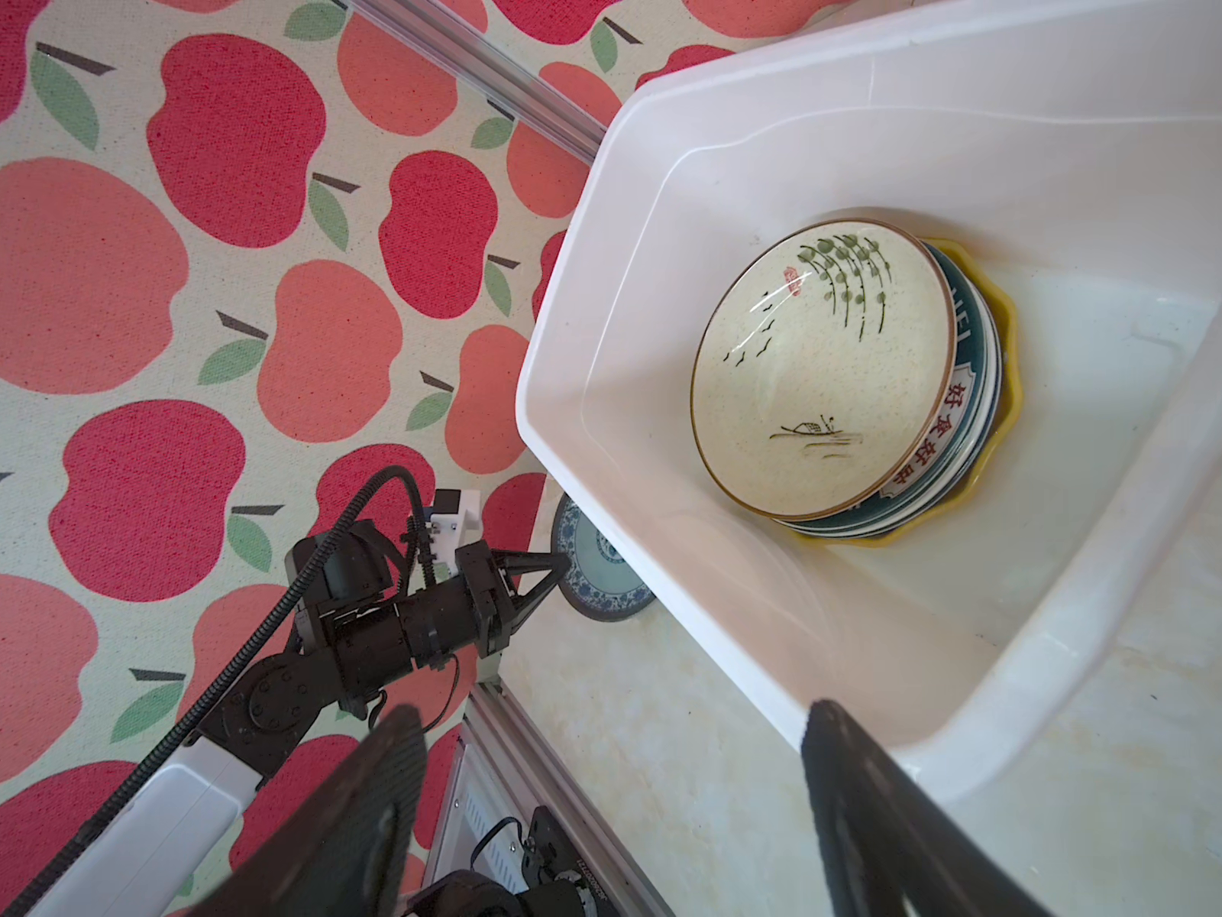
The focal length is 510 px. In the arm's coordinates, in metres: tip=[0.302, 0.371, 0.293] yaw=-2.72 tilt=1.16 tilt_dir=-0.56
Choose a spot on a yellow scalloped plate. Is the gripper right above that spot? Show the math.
Yellow scalloped plate: at (1003, 310)
Going straight down, the gripper lands at: (1047, 689)
Gap right in the image ≈ 0.038 m, ignoring height (the point only appears left of the landing spot because of the viewpoint)
Gap up in the image ≈ 0.175 m
Image right, in the arm's axes = (cos(yaw), sin(yaw)) = (cos(-2.72), sin(-2.72)) = (-0.912, -0.409)
Image up, in the arm's axes = (-sin(yaw), cos(yaw)) = (0.409, -0.912)
Move = gap right × image right + gap up × image up = 0.038 × (-0.912, -0.409) + 0.175 × (0.409, -0.912) = (0.037, -0.175) m
Target = tip + move = (0.302, 0.371) + (0.037, -0.175) = (0.339, 0.196) m
Distance to move = √(0.037² + (-0.175)²) = 0.179 m
Lined up (within 0.02 m)? 0.179 ≥ 0.02, so no
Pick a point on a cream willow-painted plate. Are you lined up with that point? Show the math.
Cream willow-painted plate: at (820, 377)
Going straight down, the gripper lands at: (1047, 689)
Gap right in the image ≈ -0.061 m
Gap up in the image ≈ 0.175 m
Image right, in the arm's axes = (cos(yaw), sin(yaw)) = (cos(-2.72), sin(-2.72)) = (-0.912, -0.409)
Image up, in the arm's axes = (-sin(yaw), cos(yaw)) = (0.409, -0.912)
Move = gap right × image right + gap up × image up = -0.061 × (-0.912, -0.409) + 0.175 × (0.409, -0.912) = (0.127, -0.135) m
Target = tip + move = (0.302, 0.371) + (0.127, -0.135) = (0.429, 0.236) m
Distance to move = √(0.127² + (-0.135)²) = 0.185 m
Lined up (within 0.02 m)? 0.185 ≥ 0.02, so no
